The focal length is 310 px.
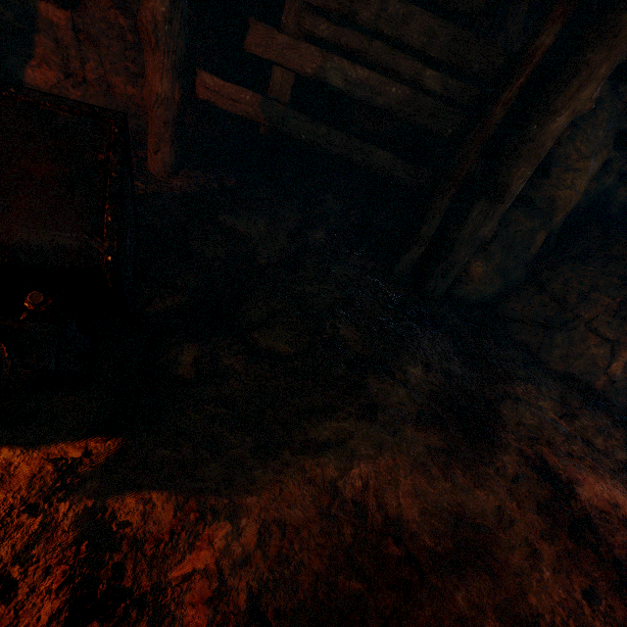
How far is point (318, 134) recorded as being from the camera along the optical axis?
10.5 ft

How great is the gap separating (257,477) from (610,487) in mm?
2802

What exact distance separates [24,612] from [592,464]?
3656 millimetres

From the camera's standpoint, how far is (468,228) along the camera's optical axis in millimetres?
3176

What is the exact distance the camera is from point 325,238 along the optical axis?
3928 millimetres

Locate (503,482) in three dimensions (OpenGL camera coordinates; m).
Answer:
(1.35, -1.20, -2.23)

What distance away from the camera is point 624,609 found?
182 centimetres

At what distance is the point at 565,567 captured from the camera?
1883 mm

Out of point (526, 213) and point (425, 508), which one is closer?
point (425, 508)

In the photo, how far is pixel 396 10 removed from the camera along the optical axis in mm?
2561

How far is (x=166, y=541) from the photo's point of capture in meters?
1.37

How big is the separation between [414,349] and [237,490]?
6.10ft

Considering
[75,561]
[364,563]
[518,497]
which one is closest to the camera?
[75,561]

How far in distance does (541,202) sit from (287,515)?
14.2 feet

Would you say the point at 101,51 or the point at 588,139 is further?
the point at 588,139

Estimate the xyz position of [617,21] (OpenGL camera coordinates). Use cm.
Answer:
(209, 201, -216)

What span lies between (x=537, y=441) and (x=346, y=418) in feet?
6.01

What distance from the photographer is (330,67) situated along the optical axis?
2.87 m

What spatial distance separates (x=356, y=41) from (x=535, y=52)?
1.42m

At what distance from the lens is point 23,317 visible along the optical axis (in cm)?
135

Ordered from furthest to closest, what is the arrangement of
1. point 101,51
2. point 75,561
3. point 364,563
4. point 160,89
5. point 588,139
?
point 588,139
point 101,51
point 160,89
point 364,563
point 75,561

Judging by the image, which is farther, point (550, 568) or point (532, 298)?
point (532, 298)

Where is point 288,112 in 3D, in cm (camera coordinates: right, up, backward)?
(-25, 202, -314)
